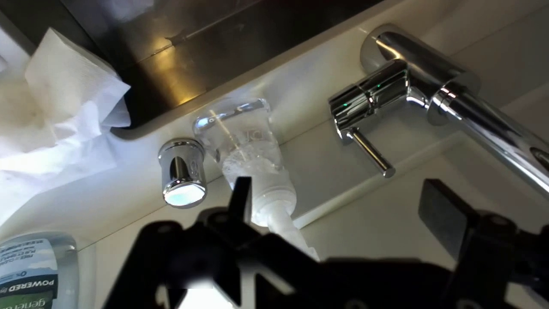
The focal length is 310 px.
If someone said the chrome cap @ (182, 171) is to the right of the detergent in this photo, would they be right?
yes
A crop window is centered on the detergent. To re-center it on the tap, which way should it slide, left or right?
right
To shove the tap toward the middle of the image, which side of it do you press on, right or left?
right
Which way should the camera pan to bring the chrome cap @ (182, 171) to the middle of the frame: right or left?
left
